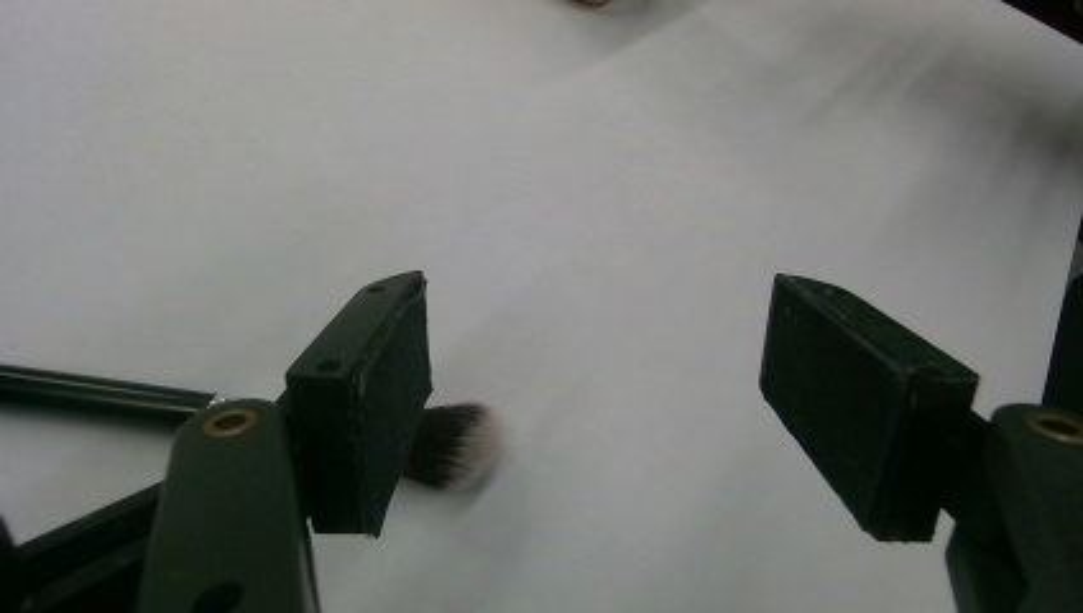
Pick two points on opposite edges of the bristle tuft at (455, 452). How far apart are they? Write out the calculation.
Actual size ≈ 2.7 cm
Edges: (444, 491), (472, 401)
Size in pixels = √((472 - 444)² + (491 - 401)²) = 94 px
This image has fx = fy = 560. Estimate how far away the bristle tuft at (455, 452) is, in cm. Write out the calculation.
Distance = focal length · actual size / size in pixels = 560 · 2.7 / 94 = 16.1 cm
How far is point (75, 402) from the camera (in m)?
0.149
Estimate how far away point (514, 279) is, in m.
0.214
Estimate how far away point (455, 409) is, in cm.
16.6
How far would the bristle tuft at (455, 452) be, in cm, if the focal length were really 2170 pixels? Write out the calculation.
Distance = focal length · actual size / size in pixels = 2170 · 2.7 / 94 = 62.3 cm
